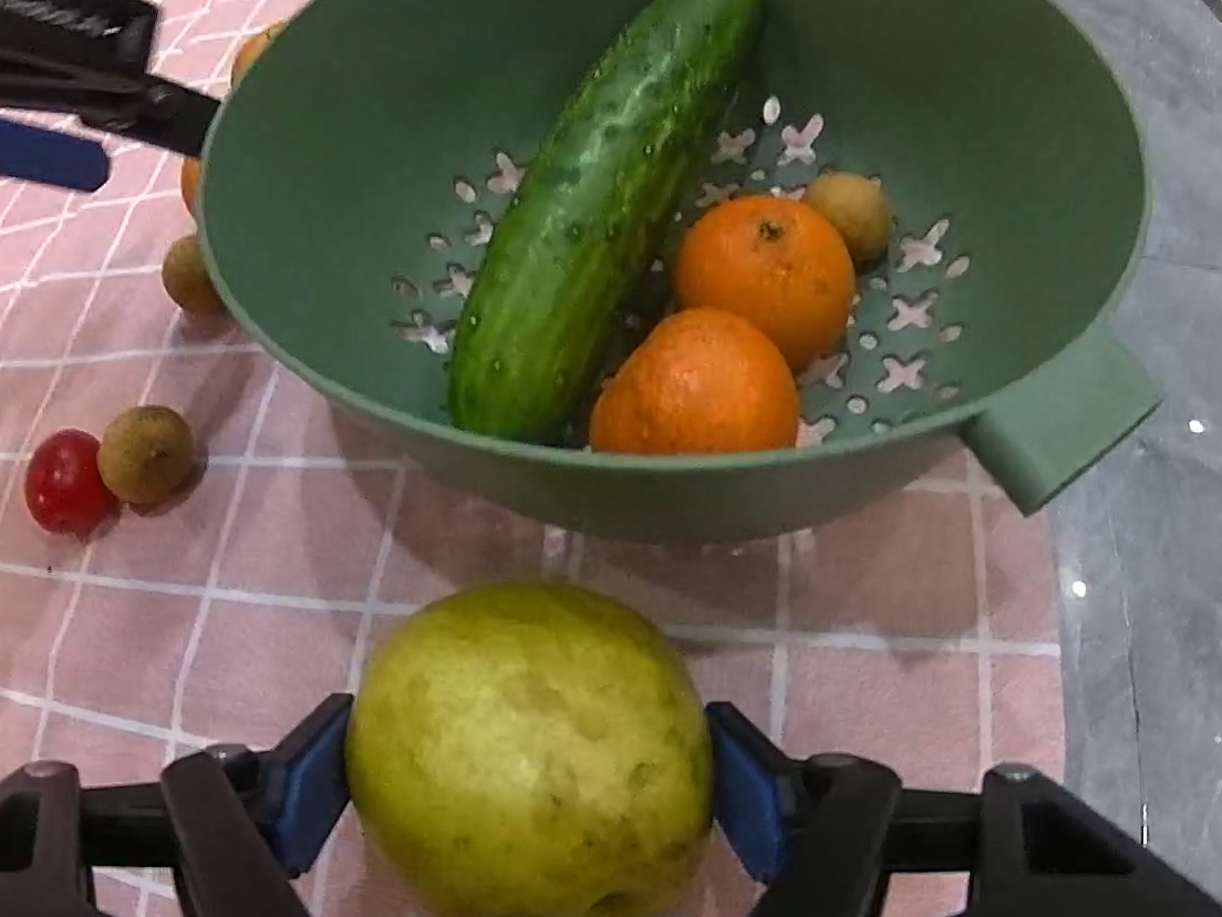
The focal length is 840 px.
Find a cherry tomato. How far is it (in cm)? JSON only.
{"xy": [66, 480], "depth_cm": 20.5}
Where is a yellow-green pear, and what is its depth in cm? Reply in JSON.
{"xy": [529, 752], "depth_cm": 10.3}
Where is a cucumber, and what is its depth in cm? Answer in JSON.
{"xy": [601, 208], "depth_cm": 17.4}
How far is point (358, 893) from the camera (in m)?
0.166
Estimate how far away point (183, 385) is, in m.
0.237
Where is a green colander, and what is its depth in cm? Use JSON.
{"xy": [1088, 142], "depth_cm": 13.3}
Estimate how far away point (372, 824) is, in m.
0.112
